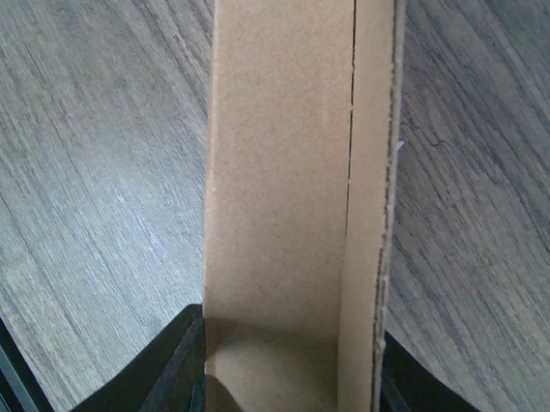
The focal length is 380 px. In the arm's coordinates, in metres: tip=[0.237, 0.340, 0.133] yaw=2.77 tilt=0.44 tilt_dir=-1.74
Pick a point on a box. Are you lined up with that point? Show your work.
Box: at (304, 101)
Spot straight below the gripper: (272, 324)
Error right in the image ~ 0.008 m
Error up in the image ~ 0.053 m
Image right, in the arm's axes = (cos(yaw), sin(yaw)) = (cos(2.77), sin(2.77)) = (-0.932, 0.363)
Image up, in the arm's axes = (-sin(yaw), cos(yaw)) = (-0.363, -0.932)
Move = error right * image right + error up * image up = 0.008 * (-0.932, 0.363) + 0.053 * (-0.363, -0.932) = (-0.027, -0.046) m
New position = tip + move = (0.237, 0.340) + (-0.027, -0.046) = (0.210, 0.294) m
Distance to move = sqrt((-0.027)**2 + (-0.046)**2) = 0.053 m
Lined up (within 0.02 m)? 0.053 >= 0.02, so no
